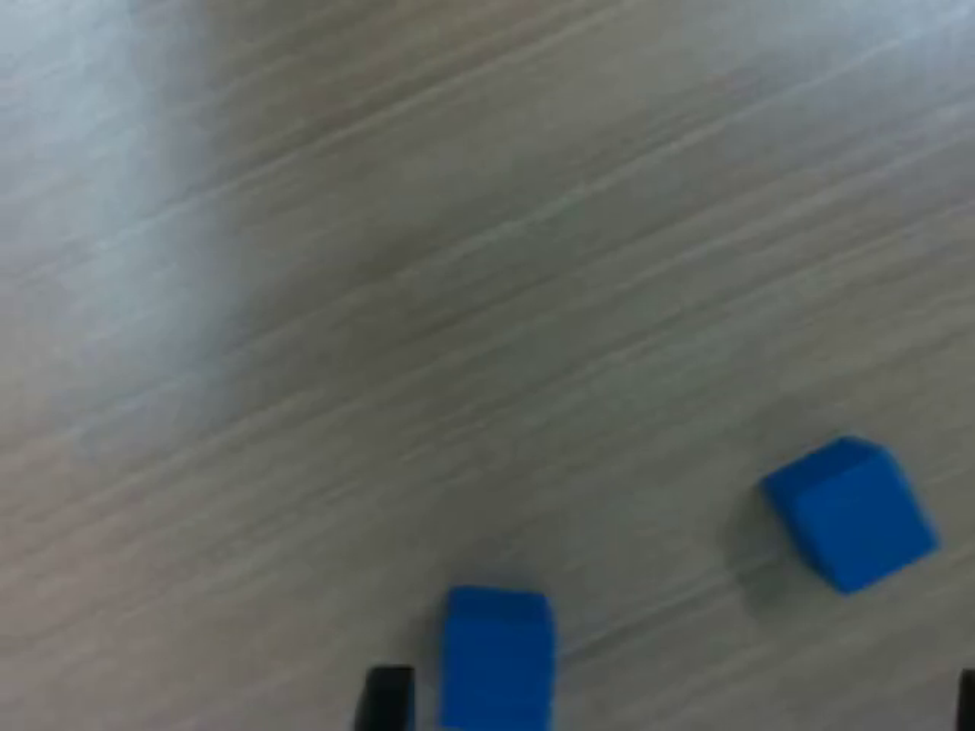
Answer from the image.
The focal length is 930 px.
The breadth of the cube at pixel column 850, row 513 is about 3 cm.
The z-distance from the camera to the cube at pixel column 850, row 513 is 21 cm.
